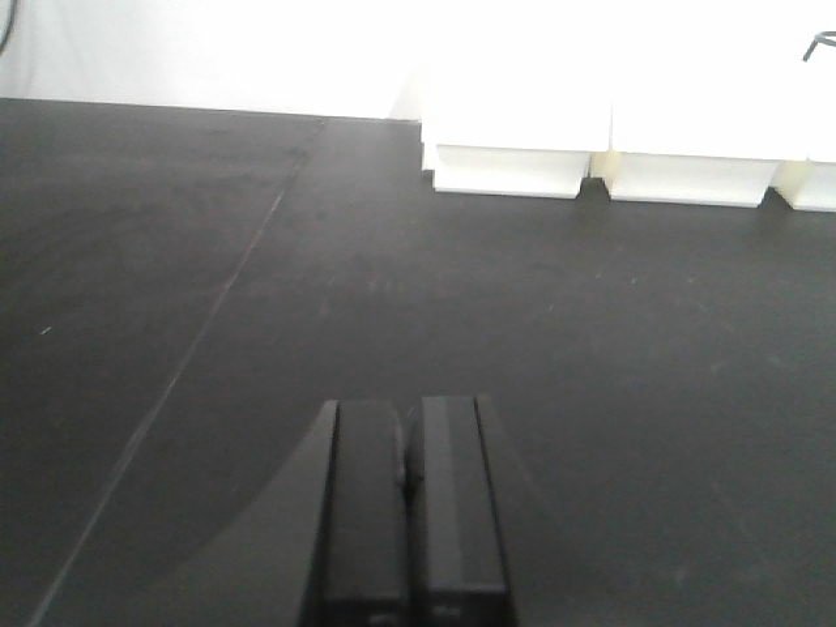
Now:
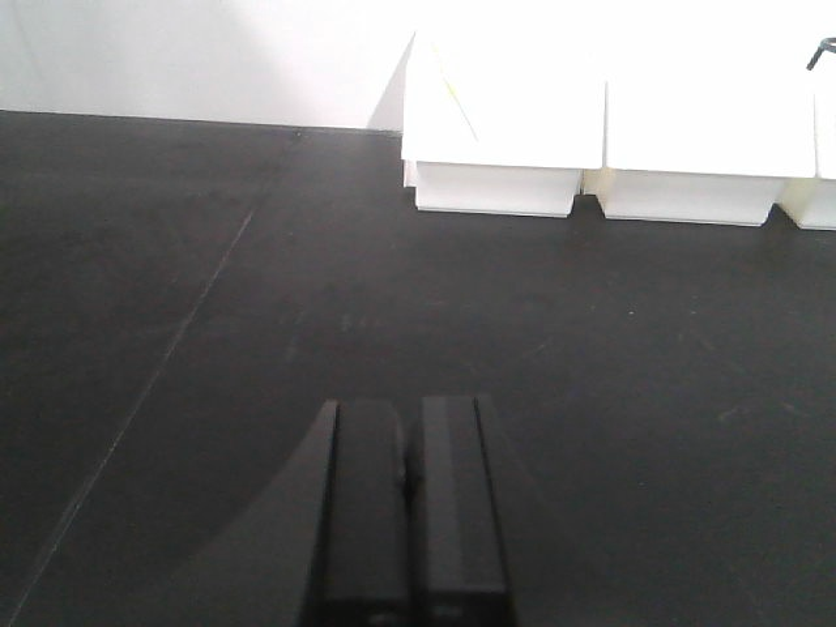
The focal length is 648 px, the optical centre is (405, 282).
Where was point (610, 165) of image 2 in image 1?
[616, 148]
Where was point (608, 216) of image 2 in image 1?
[613, 197]
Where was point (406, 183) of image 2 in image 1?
[425, 167]
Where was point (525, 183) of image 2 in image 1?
[537, 165]
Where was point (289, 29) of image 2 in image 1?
[315, 23]
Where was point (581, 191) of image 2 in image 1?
[589, 174]
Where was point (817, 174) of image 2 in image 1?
[808, 157]
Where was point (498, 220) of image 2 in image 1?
[511, 200]
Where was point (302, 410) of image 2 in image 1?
[335, 358]
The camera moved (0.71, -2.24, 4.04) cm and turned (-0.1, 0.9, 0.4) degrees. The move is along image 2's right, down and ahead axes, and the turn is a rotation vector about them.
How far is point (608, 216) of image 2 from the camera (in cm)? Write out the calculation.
Match in image 1: (613, 197)
Lens distortion: small
Corrected for the turn = (613, 197) rotated by (0.1, -0.9, -0.4) degrees = (601, 195)
Shift in y = 195 − 216 = -21 px
Pixels from centre = 195 − 282 = -87 px
Depth = (focal length × move down − pixels from centre × move ahead) ÷ shift = (648 × (-2.24) − (-87) × 4.04) ÷ (-21) = (-1451.52 − (-351.48)) ÷ (-21) = -1100.04 ÷ (-21) = 52.4 cm
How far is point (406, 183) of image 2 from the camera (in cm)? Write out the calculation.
Match in image 1: (425, 167)
Lens distortion: small
Corrected for the turn = (425, 167) rotated by (0.1, -0.9, -0.4) degrees = (414, 166)
Shift in y = 166 − 183 = -17 px
Pixels from centre = 166 − 282 = -116 px
Depth = (focal length × move down − pixels from centre × move ahead) ÷ shift = (648 × (-2.24) − (-116) × 4.04) ÷ (-17) = (-1451.52 − (-468.64)) ÷ (-17) = -982.88 ÷ (-17) = 57.8 cm
